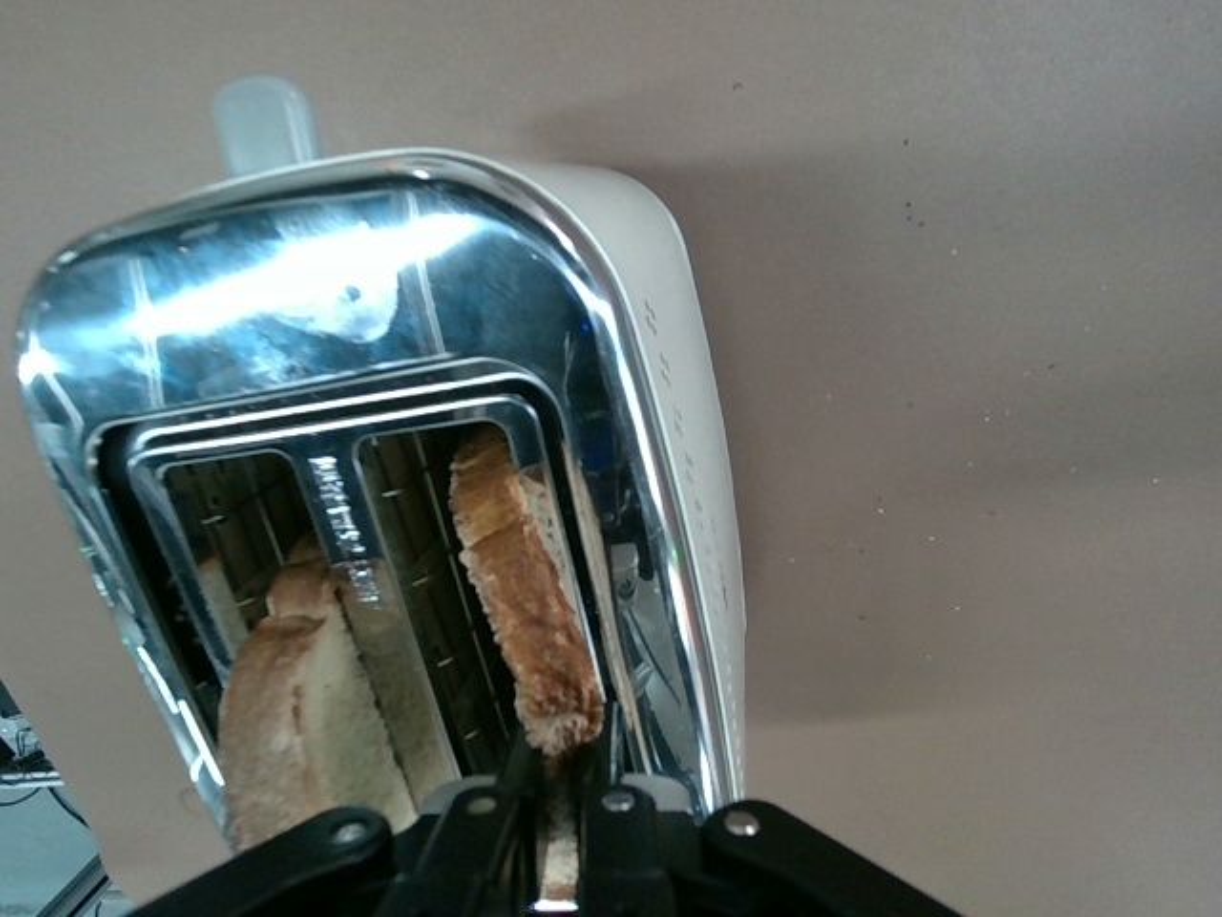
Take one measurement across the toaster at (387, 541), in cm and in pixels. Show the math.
Real span: about 15.5 cm
Opposite edges: (345, 160), (415, 794)
Span in the image = sqrt((415 - 345)^2 + (794 - 160)^2) = 638 px
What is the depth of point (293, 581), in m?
0.178
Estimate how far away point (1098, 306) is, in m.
0.296
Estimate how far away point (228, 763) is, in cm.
15.1
